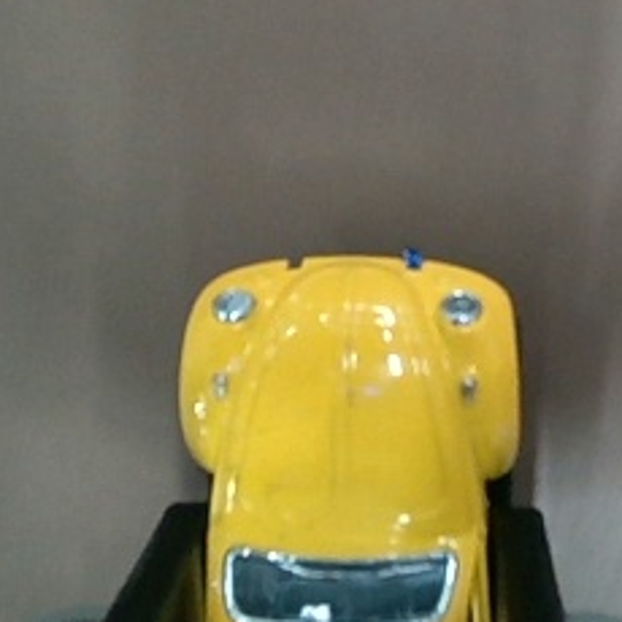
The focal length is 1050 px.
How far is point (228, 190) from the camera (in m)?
0.155
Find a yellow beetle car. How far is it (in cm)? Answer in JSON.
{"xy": [347, 382], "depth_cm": 13.5}
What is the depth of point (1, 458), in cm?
16.7
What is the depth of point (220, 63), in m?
0.152
